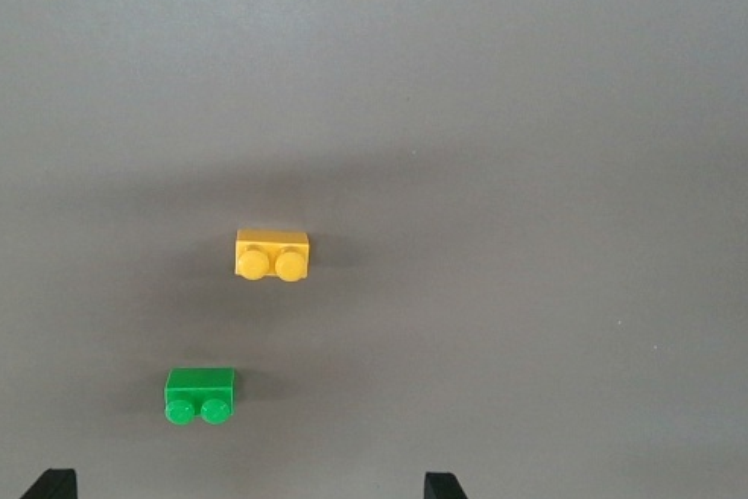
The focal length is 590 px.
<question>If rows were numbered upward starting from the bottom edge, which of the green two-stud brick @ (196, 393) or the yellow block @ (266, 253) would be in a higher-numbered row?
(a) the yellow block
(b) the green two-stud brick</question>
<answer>a</answer>
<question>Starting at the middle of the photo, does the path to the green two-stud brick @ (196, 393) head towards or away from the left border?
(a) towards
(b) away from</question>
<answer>a</answer>
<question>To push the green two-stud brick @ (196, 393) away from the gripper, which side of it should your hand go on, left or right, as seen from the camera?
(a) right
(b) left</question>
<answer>a</answer>
